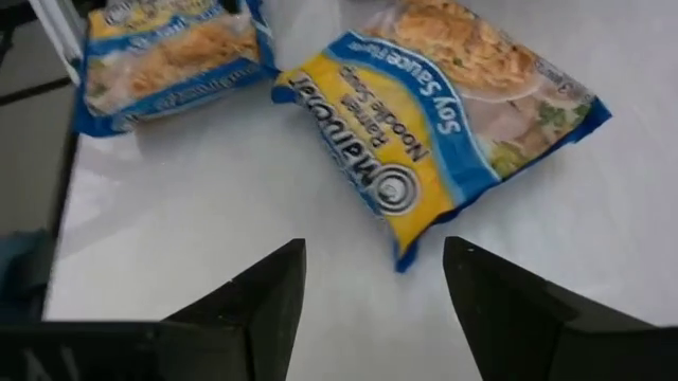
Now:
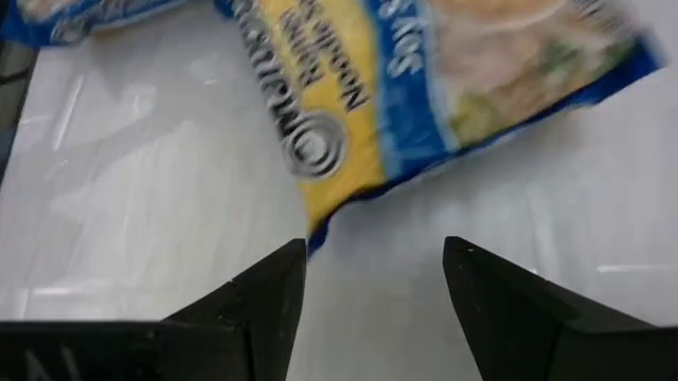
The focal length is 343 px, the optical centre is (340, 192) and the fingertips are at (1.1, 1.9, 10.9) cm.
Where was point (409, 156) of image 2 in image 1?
[468, 187]
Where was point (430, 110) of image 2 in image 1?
[476, 155]
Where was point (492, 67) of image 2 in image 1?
[508, 125]
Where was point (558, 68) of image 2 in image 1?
[551, 122]
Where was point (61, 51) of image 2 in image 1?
[112, 137]
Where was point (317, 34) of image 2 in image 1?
[375, 110]
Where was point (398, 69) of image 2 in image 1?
[446, 129]
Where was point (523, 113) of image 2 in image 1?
[536, 153]
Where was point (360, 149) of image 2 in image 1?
[431, 187]
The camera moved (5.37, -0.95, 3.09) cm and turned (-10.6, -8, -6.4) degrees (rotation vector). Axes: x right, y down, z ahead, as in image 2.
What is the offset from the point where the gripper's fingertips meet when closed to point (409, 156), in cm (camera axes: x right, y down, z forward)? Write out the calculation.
In image 1: (468, 187)
Lens distortion: small
Corrected for the turn = (468, 187) rotated by (10.6, 8, 6.4) degrees = (532, 139)
Disparity in x = 532 - 409 = 123 px
Pixels from centre = 532 - 340 = 192 px
Depth = (focal length · move right - pixels from centre · move ahead) / disparity = (343 · 5.37 - 192 · 3.09) / 123 = (1841.91 - 593.28) / 123 = 1248.63 / 123 = 10.2 cm
Right of the camera = (x - centre x) · depth / focal length = (409 - 340) · 10.2 / 343 = 2.1 cm
Down from the camera = (y - centre y) · depth / focal length = (156 - 192) · 10.2 / 343 = -1.1 cm
From the fingertips = (right, down, depth) - fingertips = (2.1, -1.1, 10.2) - (1.1, 1.9, 10.9) = (1.0, -3.0, -0.7) cm
If I closed now, would that point be between the fingertips? no
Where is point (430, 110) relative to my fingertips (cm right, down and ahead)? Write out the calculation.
In image 1: (476, 155)
Lens distortion: small
Corrected for the turn = (476, 155) rotated by (10.6, 8, 6.4) degrees = (549, 104)
Disparity in x = 549 - 430 = 119 px
Pixels from centre = 549 - 340 = 209 px
Depth = (focal length · move right - pixels from centre · move ahead) / disparity = (343 · 5.37 - 209 · 3.09) / 119 = (1841.91 - 645.81) / 119 = 1196.1 / 119 = 10.1 cm
Right of the camera = (x - centre x) · depth / focal length = (430 - 340) · 10.1 / 343 = 2.7 cm
Down from the camera = (y - centre y) · depth / focal length = (110 - 192) · 10.1 / 343 = -2.4 cm
From the fingertips = (right, down, depth) - fingertips = (2.7, -2.4, 10.1) - (1.1, 1.9, 10.9) = (1.6, -4.3, -0.8) cm
If I closed now, would that point be between the fingertips? no
